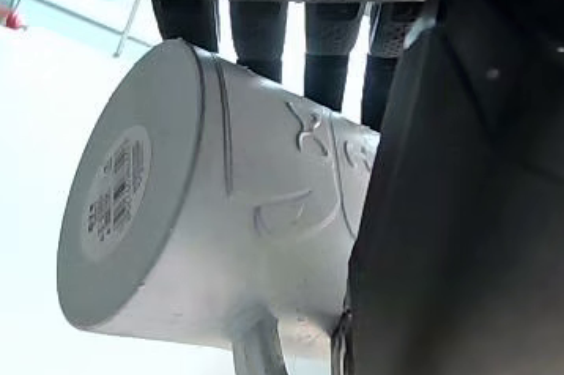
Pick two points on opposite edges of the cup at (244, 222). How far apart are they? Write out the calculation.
Actual size: about 5.6 cm
Endpoints: (187, 342), (304, 100)
Apparent size = sqrt((304 - 187)^2 + (342 - 100)^2) = 269 px
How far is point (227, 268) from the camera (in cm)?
8.5
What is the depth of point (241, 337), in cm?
9.4
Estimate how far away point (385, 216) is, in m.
0.061
